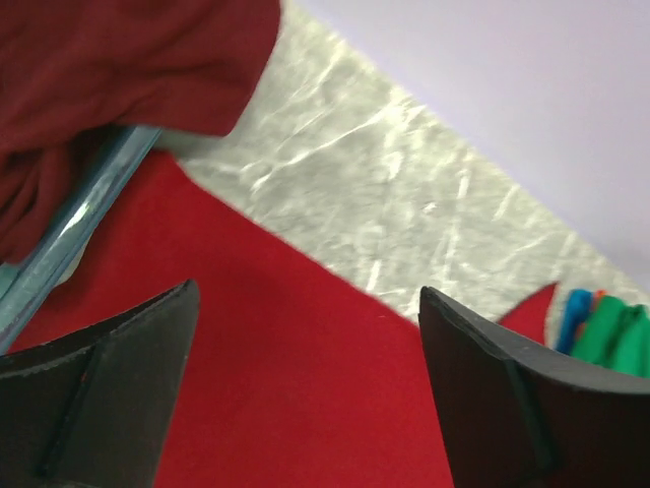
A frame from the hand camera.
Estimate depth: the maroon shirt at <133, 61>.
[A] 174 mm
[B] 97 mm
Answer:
[A] 174 mm
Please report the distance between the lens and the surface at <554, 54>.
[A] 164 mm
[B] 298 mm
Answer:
[B] 298 mm
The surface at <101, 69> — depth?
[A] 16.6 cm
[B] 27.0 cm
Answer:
[A] 16.6 cm
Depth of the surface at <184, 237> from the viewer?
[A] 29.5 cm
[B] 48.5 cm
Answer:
[A] 29.5 cm
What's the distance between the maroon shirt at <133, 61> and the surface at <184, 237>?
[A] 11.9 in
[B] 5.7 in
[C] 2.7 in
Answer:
[B] 5.7 in
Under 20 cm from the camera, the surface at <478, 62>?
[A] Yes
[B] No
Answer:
[B] No
